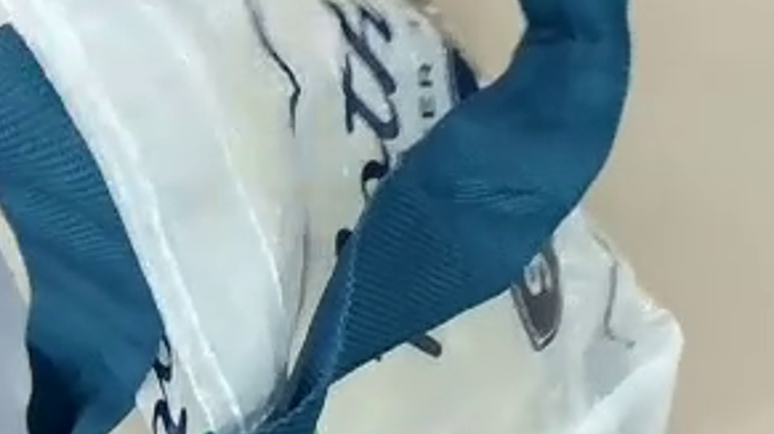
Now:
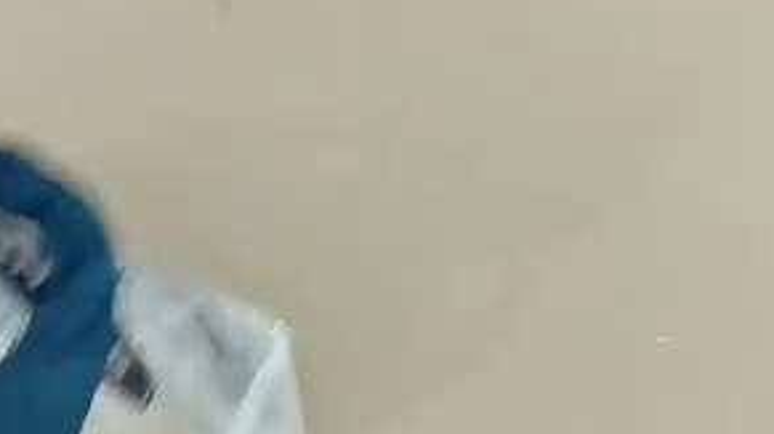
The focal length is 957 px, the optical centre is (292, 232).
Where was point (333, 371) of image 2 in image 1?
[719, 365]
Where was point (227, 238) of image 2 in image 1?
[667, 169]
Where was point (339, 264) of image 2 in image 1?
out of view
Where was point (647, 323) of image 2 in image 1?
out of view
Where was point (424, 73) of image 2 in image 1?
out of view
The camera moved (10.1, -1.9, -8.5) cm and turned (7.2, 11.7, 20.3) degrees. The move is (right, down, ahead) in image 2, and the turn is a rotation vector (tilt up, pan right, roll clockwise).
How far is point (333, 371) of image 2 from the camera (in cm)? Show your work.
Match in image 1: (719, 365)
Lens distortion: too large to triangulate
Depth by eye ≈ 49.9 cm
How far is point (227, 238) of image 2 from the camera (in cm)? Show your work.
Match in image 1: (667, 169)
Lens distortion: too large to triangulate
Depth by eye ≈ 49.4 cm
